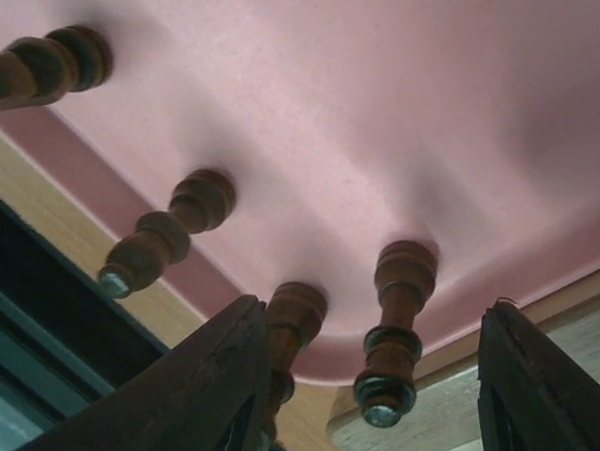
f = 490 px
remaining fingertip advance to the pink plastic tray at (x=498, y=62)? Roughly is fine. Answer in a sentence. In the pointing direction, the distance still to close between the jaws and the pink plastic tray is 4 centimeters.
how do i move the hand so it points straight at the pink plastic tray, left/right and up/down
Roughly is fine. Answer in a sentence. Relative to where the gripper currently aims, the pink plastic tray lies 3 centimeters right and 4 centimeters up.
